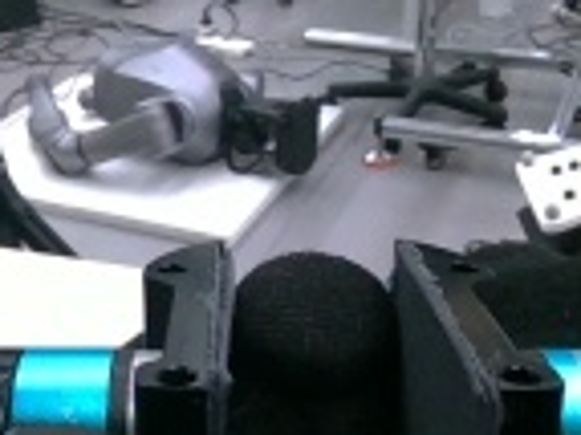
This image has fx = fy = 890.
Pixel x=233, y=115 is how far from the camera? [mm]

Pixel x=233, y=115 appears at a camera distance of 2089 mm.

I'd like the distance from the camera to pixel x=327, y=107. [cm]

The estimated depth of pixel x=327, y=107 from the camera is 236.4 cm.

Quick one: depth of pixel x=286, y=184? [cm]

In camera coordinates, pixel x=286, y=184 has a depth of 207.0 cm.

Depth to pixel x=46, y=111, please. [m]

The estimated depth of pixel x=46, y=111 from the camera is 2.251 m.

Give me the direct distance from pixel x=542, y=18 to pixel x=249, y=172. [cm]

The distance of pixel x=542, y=18 from pixel x=249, y=172 is about 128.8 cm.

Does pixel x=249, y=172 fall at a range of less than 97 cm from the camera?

No

